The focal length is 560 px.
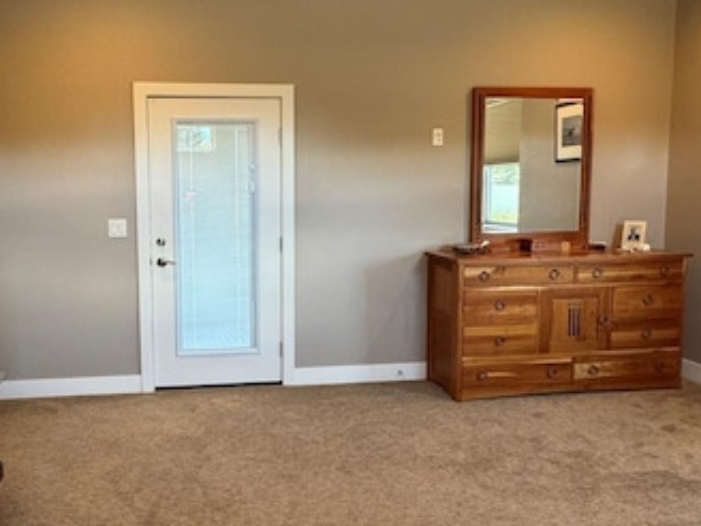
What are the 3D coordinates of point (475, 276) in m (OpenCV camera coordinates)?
(0.71, 0.07, 3.65)

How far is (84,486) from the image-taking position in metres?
2.44

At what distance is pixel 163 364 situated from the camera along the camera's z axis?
11.7 feet

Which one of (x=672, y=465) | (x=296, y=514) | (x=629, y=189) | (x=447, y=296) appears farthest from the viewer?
(x=629, y=189)

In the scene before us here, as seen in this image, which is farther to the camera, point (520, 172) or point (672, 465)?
point (520, 172)

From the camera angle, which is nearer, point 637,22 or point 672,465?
point 672,465

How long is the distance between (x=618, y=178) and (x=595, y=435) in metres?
1.94

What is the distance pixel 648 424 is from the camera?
3585 millimetres

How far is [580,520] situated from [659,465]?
2.55 feet

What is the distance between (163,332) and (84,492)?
50.9 inches

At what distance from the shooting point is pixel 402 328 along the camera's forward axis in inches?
159

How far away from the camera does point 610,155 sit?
4374 mm

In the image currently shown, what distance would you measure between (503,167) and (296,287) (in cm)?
165

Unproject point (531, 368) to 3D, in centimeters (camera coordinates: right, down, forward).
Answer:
(107, 65, 384)

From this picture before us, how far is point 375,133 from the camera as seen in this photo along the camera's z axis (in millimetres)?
3821

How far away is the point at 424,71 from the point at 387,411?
87.5 inches

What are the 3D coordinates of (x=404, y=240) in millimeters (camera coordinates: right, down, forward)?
(328, -168, 3986)

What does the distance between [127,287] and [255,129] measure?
1328 millimetres

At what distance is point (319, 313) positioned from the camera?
3860mm

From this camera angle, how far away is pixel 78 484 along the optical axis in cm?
245

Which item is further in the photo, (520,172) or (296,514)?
(520,172)

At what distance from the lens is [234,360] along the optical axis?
3718 millimetres

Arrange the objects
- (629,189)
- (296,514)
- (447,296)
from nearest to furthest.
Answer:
(296,514) < (447,296) < (629,189)
